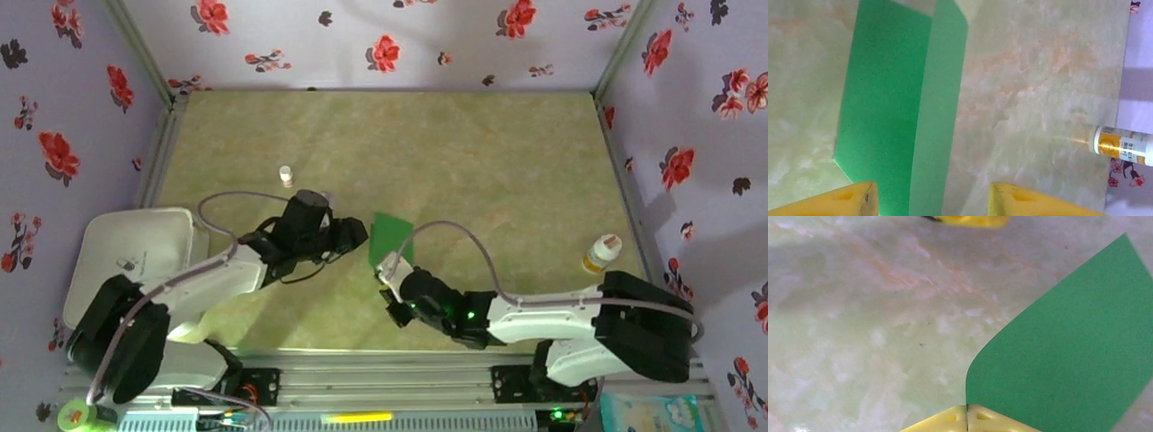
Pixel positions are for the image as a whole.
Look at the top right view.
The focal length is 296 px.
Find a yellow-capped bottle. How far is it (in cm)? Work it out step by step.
Position in the image: (1132, 146)
Opposite edges: (1127, 161), (1134, 131)
Size in pixels = √((1134 - 1127)² + (161 - 131)²) = 31 px
True size ≈ 4.9 cm
Depth = focal length · true size / size in pixels = 296 · 4.9 / 31 = 46.8 cm
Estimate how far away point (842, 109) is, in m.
0.171
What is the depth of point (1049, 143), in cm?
37.5
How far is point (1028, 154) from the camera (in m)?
0.337
